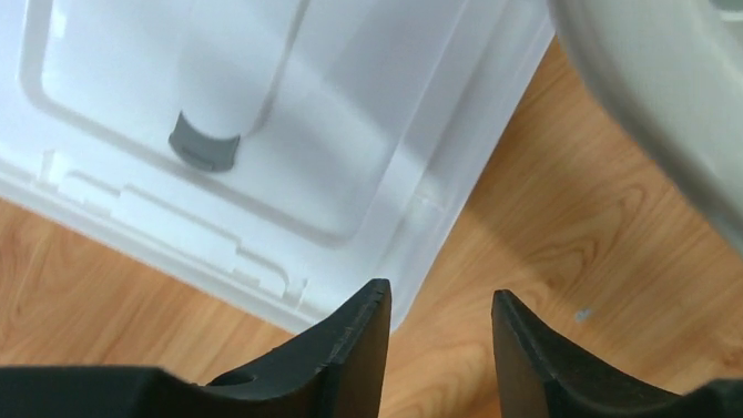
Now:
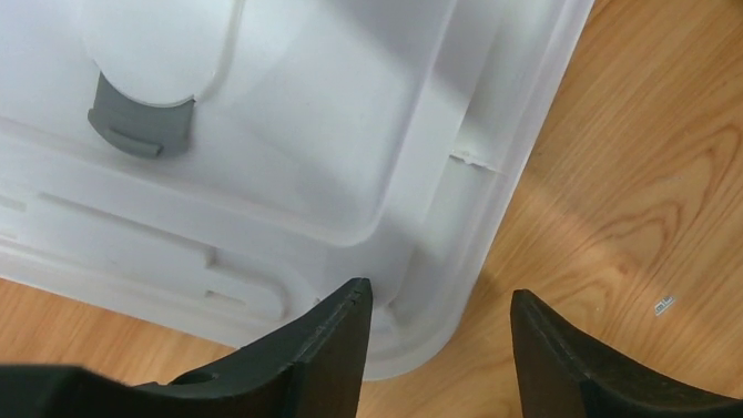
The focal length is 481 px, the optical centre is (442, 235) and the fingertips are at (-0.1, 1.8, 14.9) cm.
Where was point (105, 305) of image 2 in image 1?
[171, 273]
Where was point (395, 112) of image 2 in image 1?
[376, 164]
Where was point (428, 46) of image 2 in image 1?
[403, 121]
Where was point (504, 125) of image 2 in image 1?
[451, 181]
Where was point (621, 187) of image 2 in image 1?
[547, 226]
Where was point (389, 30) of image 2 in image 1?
[376, 108]
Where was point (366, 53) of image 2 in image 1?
[359, 122]
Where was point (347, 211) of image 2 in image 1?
[339, 225]
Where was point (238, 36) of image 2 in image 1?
[275, 100]
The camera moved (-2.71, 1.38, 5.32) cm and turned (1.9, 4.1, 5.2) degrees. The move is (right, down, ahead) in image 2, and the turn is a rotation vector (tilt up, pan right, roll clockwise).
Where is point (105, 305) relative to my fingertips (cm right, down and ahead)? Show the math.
Match in image 1: (171, 273)
Lens distortion: small
Without the rotation = (171, 273) rotated by (-1.9, -4.1, -5.2) degrees = (128, 318)
Shift in x = 128 - 105 = 23 px
Pixels from centre = 128 - 442 = -314 px
Depth = (focal length · move right - pixels from centre · move ahead) / shift = (481 · (-2.71) - (-314) · 5.32) / 23 = (-1303.51 - (-1670.48)) / 23 = 366.97 / 23 = 16.0 cm
Right of the camera = (x - centre x) · depth / focal length = (105 - 442) · 16.0 / 481 = -11.2 cm
Down from the camera = (y - centre y) · depth / focal length = (305 - 235) · 16.0 / 481 = 2.3 cm
Offset = (right, down, depth) - fingertips = (-11.2, 2.3, 16.0) - (-0.1, 1.8, 14.9) = (-11.1, 0.5, 1.1) cm
If I closed now, would that point be between the fingertips? no
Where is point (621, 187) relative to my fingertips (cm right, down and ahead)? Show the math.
Match in image 1: (547, 226)
Lens distortion: small
Without the rotation = (547, 226) rotated by (-1.9, -4.1, -5.2) degrees = (511, 234)
Shift in x = 511 - 621 = -110 px
Pixels from centre = 511 - 442 = 69 px
Depth = (focal length · move right - pixels from centre · move ahead) / shift = (481 · (-2.71) - 69 · 5.32) / (-110) = (-1303.51 - 367.08) / (-110) = -1670.59 / (-110) = 15.2 cm
Right of the camera = (x - centre x) · depth / focal length = (621 - 442) · 15.2 / 481 = 5.7 cm
Down from the camera = (y - centre y) · depth / focal length = (187 - 235) · 15.2 / 481 = -1.5 cm
Offset = (right, down, depth) - fingertips = (5.7, -1.5, 15.2) - (-0.1, 1.8, 14.9) = (5.8, -3.3, 0.3) cm
If I closed now, would that point be between the fingertips? no
